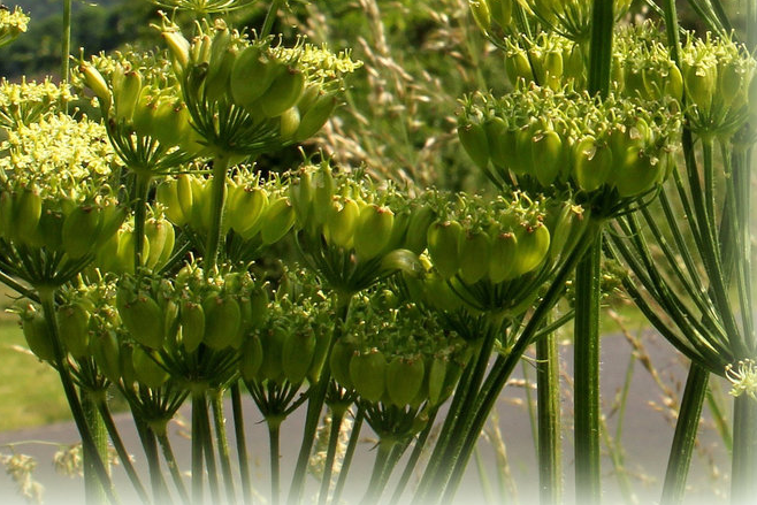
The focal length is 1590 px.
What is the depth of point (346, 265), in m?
0.231
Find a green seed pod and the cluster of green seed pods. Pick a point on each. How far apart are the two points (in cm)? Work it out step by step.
Green seed pod: at (251, 75), depth: about 21.8 cm
Cluster of green seed pods: at (573, 138), depth: about 22.0 cm
Difference across the image: about 4.5 cm
Depth difference = 22.0 - 21.8 = 0.2 cm
Straight-line distance = sqrt(difference across the image^2 + depth difference^2) = sqrt(4.5^2 + 0.2^2) = 4.5 cm
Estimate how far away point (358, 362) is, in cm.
21.9
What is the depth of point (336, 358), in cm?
22.2
